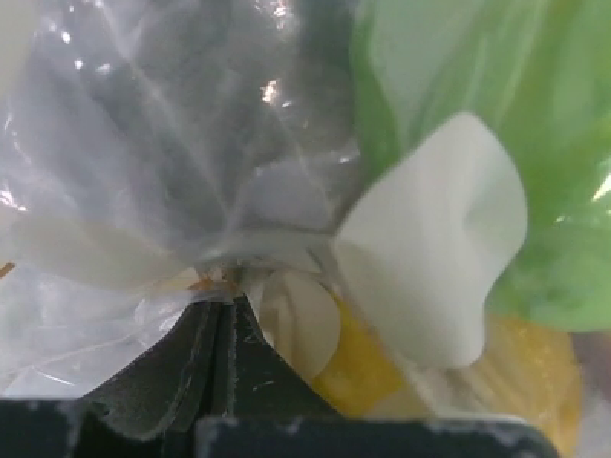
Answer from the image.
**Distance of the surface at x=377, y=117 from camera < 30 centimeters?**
Yes.

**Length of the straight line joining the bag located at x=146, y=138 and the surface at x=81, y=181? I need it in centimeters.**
From the bag located at x=146, y=138 to the surface at x=81, y=181 it is 1.7 centimeters.

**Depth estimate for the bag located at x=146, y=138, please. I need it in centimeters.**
The depth of the bag located at x=146, y=138 is 12.5 centimeters.

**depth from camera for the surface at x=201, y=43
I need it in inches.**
From where the picture was taken, the surface at x=201, y=43 is about 4.6 inches away.

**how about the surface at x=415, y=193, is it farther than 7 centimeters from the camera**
Yes.

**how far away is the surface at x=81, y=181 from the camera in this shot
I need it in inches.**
The surface at x=81, y=181 is at a depth of 5.0 inches.

